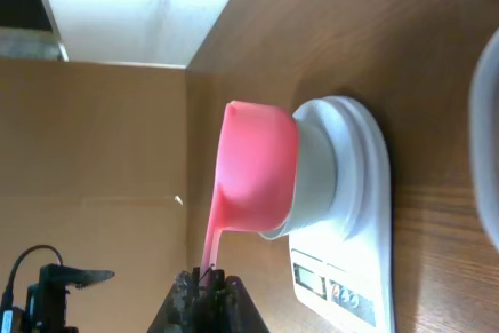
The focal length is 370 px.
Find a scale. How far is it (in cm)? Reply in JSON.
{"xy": [341, 245], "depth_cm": 33.7}
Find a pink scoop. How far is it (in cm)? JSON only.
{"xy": [240, 184], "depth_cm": 11.1}
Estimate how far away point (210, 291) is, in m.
0.081
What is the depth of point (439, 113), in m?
0.265
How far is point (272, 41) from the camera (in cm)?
55.1
